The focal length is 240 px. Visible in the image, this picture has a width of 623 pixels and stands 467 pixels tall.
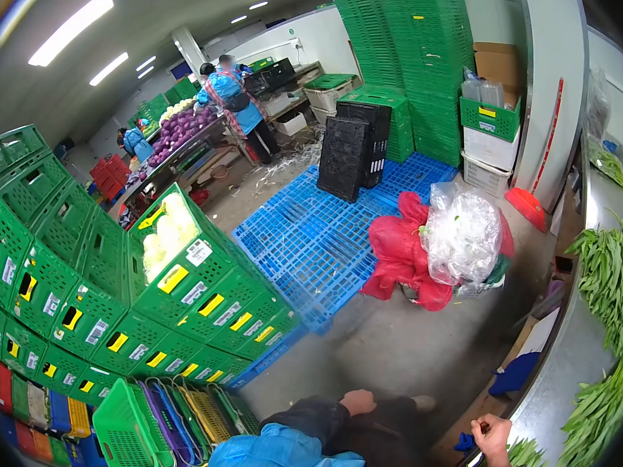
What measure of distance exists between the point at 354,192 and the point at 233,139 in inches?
71.49

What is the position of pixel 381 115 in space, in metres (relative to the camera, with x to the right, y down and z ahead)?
(0.532, -0.894, 1.605)

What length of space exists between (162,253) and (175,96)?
29.880ft

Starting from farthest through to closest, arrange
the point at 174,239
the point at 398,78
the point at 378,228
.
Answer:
the point at 398,78, the point at 378,228, the point at 174,239

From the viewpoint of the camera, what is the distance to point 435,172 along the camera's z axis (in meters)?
1.92

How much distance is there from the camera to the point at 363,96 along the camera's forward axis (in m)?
1.94

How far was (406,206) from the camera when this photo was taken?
1293 millimetres

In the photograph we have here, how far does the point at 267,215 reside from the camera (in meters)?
2.11

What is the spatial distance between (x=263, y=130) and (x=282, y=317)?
2671mm

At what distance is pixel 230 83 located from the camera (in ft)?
7.06

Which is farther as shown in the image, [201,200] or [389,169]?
[201,200]

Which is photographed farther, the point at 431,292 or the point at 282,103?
the point at 282,103

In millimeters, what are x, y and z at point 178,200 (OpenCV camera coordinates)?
(-648, -164, 1041)

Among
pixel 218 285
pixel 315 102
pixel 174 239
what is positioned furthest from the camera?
pixel 315 102

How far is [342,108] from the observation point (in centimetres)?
176.4

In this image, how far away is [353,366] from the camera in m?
1.23

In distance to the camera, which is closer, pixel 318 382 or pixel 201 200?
pixel 318 382

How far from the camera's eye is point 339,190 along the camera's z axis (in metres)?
2.01

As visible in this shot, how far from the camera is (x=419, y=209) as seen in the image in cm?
129.2

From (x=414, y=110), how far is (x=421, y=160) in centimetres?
48.8

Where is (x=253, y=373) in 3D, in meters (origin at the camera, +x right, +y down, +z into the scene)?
(-0.388, 0.933, 1.373)

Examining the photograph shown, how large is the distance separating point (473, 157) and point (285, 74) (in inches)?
91.99

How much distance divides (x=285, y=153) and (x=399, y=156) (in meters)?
1.60
